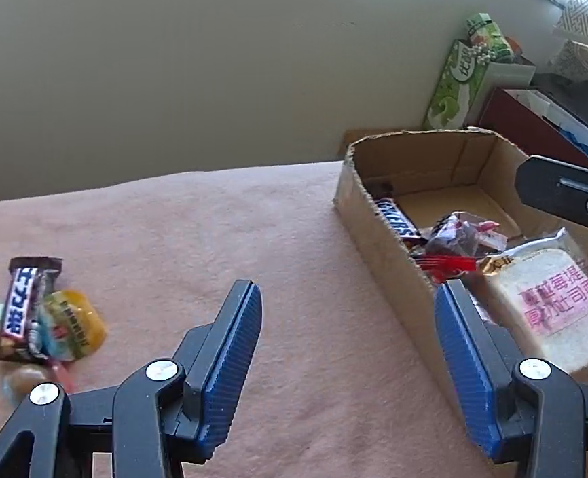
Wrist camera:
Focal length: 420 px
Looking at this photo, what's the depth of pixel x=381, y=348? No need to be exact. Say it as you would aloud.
Twenty-five centimetres
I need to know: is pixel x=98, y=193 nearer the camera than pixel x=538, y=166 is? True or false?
False
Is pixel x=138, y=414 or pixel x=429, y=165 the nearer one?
Pixel x=138, y=414
